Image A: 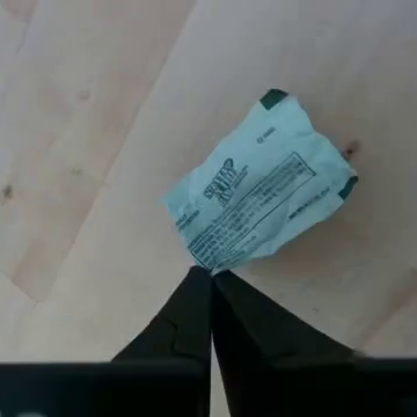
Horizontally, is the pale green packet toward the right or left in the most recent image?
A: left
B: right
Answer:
B
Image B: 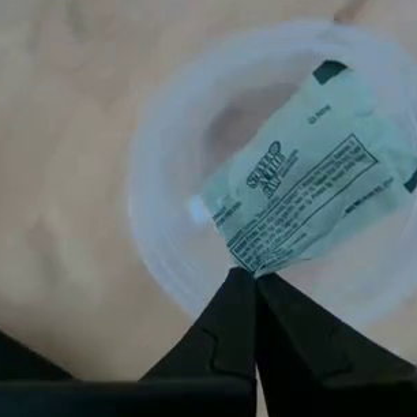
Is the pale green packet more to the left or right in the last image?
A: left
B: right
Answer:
B
